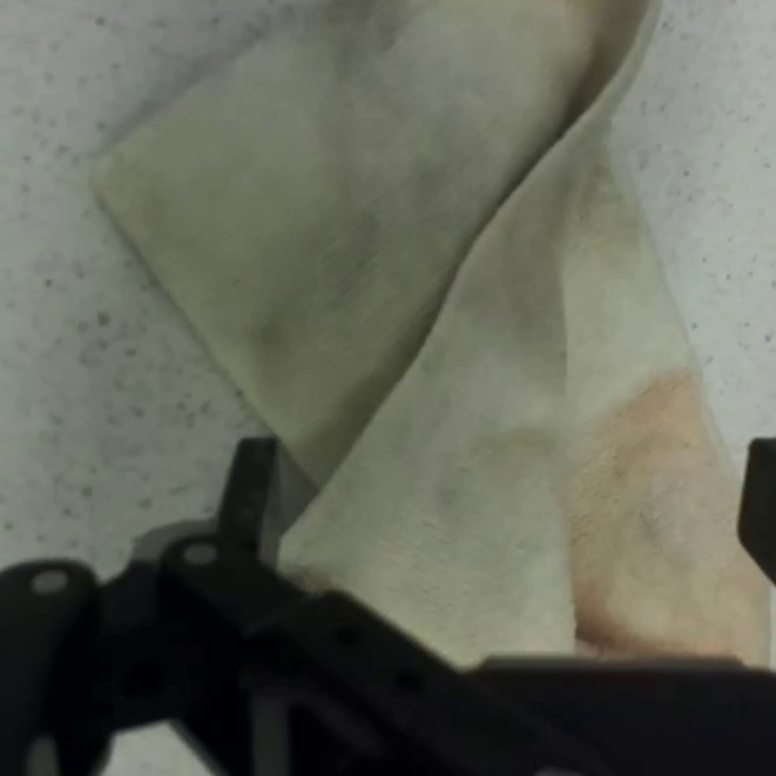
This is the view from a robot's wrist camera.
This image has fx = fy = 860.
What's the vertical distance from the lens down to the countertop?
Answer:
18.4 cm
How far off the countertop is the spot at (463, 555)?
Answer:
1.7 cm
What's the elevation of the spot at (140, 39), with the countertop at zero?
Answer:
0.0 cm
